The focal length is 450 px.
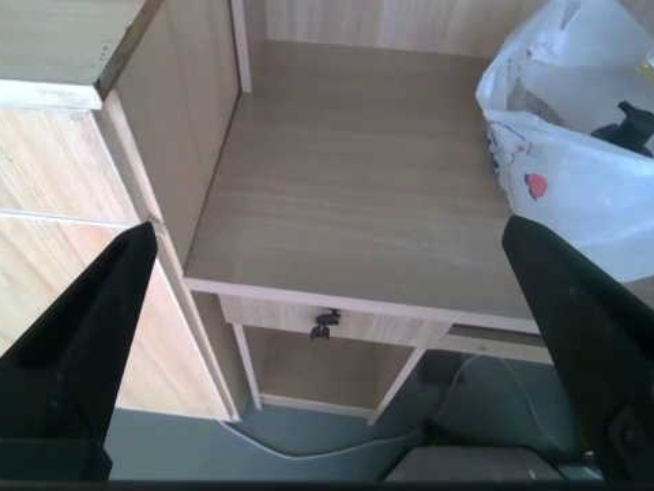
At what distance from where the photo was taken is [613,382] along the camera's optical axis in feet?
0.30

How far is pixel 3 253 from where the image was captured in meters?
0.44

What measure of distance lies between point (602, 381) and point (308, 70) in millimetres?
686

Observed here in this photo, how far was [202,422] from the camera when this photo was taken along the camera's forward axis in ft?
3.41

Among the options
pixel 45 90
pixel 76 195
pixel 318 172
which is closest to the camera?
pixel 45 90

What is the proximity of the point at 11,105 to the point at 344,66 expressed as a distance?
1.736 ft

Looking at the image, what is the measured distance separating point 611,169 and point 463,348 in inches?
10.87

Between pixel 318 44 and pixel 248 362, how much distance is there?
54.6 cm

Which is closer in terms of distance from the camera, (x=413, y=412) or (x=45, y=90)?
(x=45, y=90)

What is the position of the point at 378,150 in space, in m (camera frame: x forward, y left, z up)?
(0.617, -0.066, 0.125)

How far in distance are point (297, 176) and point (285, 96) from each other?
0.524 feet

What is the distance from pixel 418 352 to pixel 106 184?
19.50 inches

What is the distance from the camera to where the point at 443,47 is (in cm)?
73.9

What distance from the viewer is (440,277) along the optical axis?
51.1 cm

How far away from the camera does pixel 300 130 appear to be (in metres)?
0.63

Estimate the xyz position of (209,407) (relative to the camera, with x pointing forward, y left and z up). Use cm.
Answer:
(87.2, 23.4, -32.0)

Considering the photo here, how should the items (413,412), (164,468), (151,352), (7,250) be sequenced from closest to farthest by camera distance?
(7,250), (151,352), (164,468), (413,412)

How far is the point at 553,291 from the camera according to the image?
0.11 meters

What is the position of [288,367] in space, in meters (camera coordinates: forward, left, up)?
(1.020, 0.091, -0.278)

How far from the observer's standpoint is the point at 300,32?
2.395 feet

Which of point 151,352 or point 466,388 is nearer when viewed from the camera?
point 151,352

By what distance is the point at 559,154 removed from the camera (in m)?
0.45
